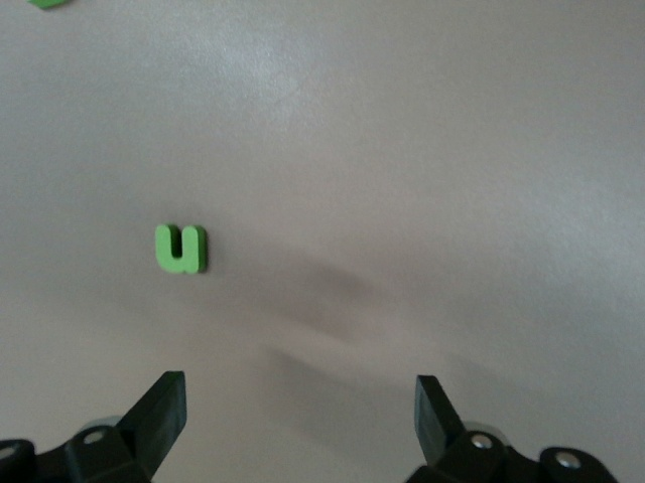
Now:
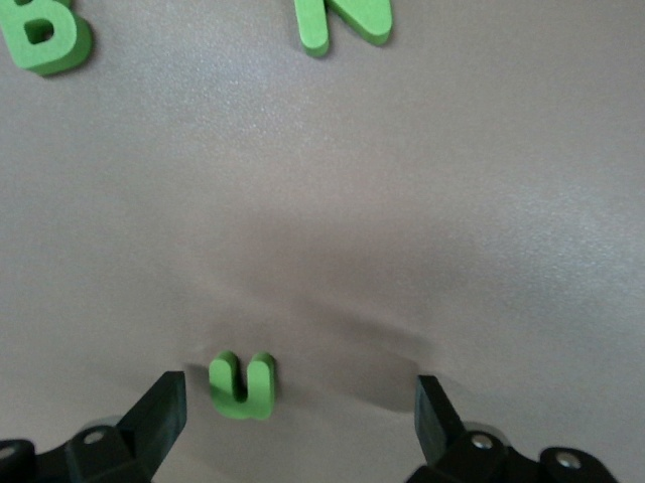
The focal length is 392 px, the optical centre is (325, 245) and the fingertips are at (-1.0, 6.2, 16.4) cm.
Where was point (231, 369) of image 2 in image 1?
[171, 233]
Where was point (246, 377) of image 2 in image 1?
[182, 238]
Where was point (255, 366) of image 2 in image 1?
[187, 230]
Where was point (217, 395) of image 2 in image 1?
[160, 252]
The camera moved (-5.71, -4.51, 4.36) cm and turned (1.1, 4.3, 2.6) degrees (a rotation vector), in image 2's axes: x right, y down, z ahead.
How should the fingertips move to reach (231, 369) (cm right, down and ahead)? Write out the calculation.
Same point in image 1: (171, 233)
Lens distortion: small
Without the rotation = (171, 233) rotated by (-1.1, -4.3, -2.6) degrees = (136, 248)
Disparity in y = 248 − 369 = -121 px
Pixels from centre = 248 − 245 = 3 px
Depth = (focal length × move down − pixels from centre × move ahead) / disparity = (392 × (-4.51) − 3 × 4.36) / (-121) = (-1767.92 − 13.08) / (-121) = -1781 / (-121) = 14.7 cm
Right of the camera = (x − centre x) × depth / focal length = (231 − 325) × 14.7 / 392 = -3.5 cm
Down from the camera = (y − centre y) × depth / focal length = (369 − 245) × 14.7 / 392 = 4.6 cm
From the fingertips = (right, down, depth) − fingertips = (-3.5, 4.6, 14.7) − (-1.0, 6.2, 16.4) = (-2.5, -1.6, -1.7) cm
Between the fingers? maybe
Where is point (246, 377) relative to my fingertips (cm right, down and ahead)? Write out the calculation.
Same point in image 1: (182, 238)
Lens distortion: small
Without the rotation = (182, 238) rotated by (-1.1, -4.3, -2.6) degrees = (148, 253)
Disparity in y = 253 − 377 = -124 px
Pixels from centre = 253 − 245 = 8 px
Depth = (focal length × move down − pixels from centre × move ahead) / disparity = (392 × (-4.51) − 8 × 4.36) / (-124) = (-1767.92 − 34.88) / (-124) = -1802.8 / (-124) = 14.5 cm
Right of the camera = (x − centre x) × depth / focal length = (246 − 325) × 14.5 / 392 = -2.9 cm
Down from the camera = (y − centre y) × depth / focal length = (377 − 245) × 14.5 / 392 = 4.9 cm
From the fingertips = (right, down, depth) − fingertips = (-2.9, 4.9, 14.5) − (-1.0, 6.2, 16.4) = (-1.9, -1.3, -1.9) cm
Between the fingers? maybe
